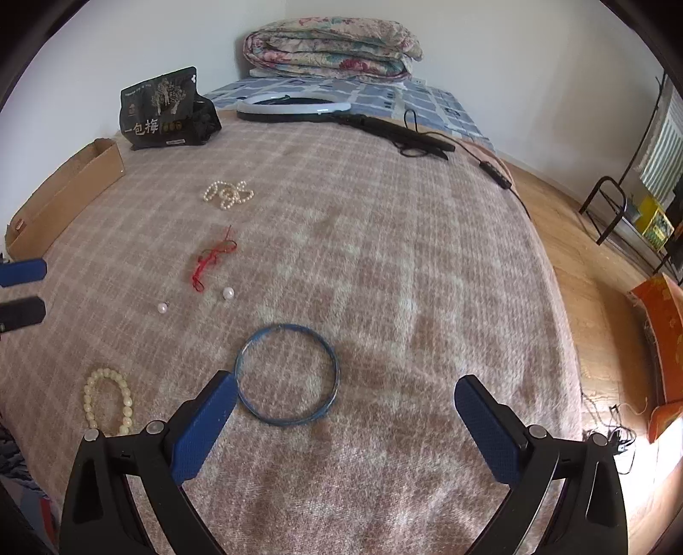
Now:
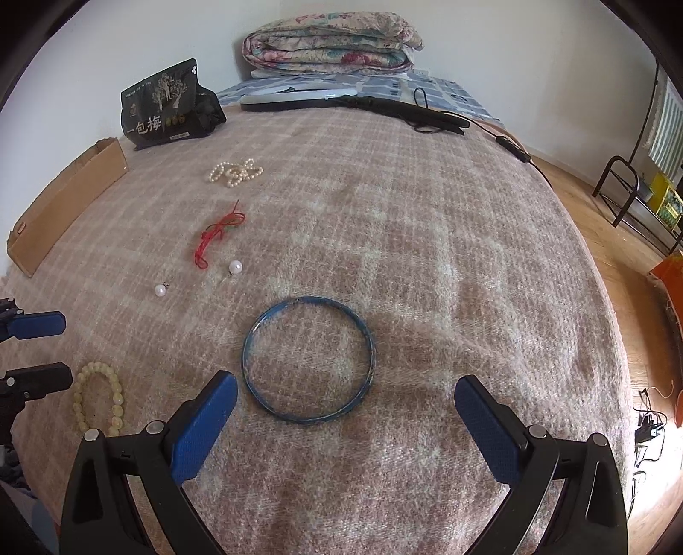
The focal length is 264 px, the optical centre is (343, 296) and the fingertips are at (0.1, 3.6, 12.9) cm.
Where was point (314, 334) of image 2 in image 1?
[292, 356]
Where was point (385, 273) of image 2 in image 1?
[353, 306]
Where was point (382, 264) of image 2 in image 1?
[351, 298]
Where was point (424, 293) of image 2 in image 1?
[384, 325]
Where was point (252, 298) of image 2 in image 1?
[242, 321]
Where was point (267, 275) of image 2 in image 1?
[254, 302]
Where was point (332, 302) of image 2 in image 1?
[308, 330]
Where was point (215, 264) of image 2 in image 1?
[210, 288]
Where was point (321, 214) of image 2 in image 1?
[303, 246]
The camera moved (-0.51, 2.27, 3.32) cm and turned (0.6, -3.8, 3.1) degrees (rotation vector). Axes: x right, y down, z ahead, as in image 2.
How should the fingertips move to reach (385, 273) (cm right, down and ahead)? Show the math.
Same point in image 1: (353, 306)
Lens distortion: small
Corrected for the turn = (353, 306) rotated by (-0.6, 3.8, -3.1) degrees = (371, 308)
Parallax in y = 308 - 273 = 35 px
Pixels from centre = 308 - 296 = 12 px
Depth = (focal length * move down - pixels from centre * move ahead) / parallax = (264 * 2.27 - 12 * 3.32) / 35 = (599.28 - 39.84) / 35 = 559.44 / 35 = 16.0 cm
Right of the camera = (x - centre x) * depth / focal length = (385 - 343) * 16.0 / 264 = 2.5 cm
Down from the camera = (y - centre y) * depth / focal length = (273 - 296) * 16.0 / 264 = -1.4 cm
Offset = (right, down, depth) - fingertips = (2.5, -1.4, 16.0) - (0.1, 3.6, 12.9) = (2.4, -5.0, 3.1) cm
Between the fingers? no
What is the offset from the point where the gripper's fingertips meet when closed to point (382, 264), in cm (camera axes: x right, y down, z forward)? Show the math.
Same point in image 1: (351, 298)
Lens distortion: small
Corrected for the turn = (351, 298) rotated by (-0.6, 3.8, -3.1) degrees = (369, 300)
Parallax in y = 300 - 264 = 36 px
Pixels from centre = 300 - 296 = 4 px
Depth = (focal length * move down - pixels from centre * move ahead) / parallax = (264 * 2.27 - 4 * 3.32) / 36 = (599.28 - 13.28) / 36 = 586 / 36 = 16.3 cm
Right of the camera = (x - centre x) * depth / focal length = (382 - 343) * 16.3 / 264 = 2.4 cm
Down from the camera = (y - centre y) * depth / focal length = (264 - 296) * 16.3 / 264 = -2.0 cm
Offset = (right, down, depth) - fingertips = (2.4, -2.0, 16.3) - (0.1, 3.6, 12.9) = (2.3, -5.6, 3.4) cm
Between the fingers? no
